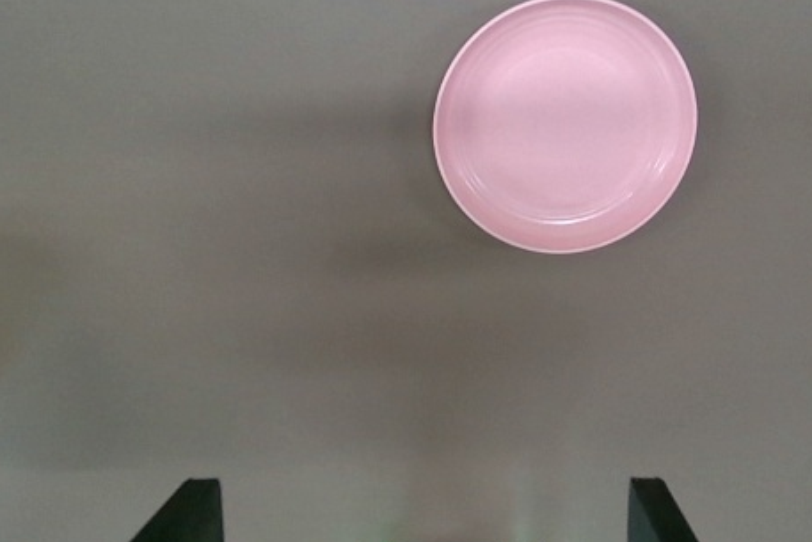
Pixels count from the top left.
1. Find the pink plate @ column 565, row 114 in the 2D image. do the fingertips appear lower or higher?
lower
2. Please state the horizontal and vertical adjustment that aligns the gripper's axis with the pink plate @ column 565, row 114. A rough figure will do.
right 0.08 m; up 0.12 m
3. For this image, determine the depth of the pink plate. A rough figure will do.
about 0.53 m
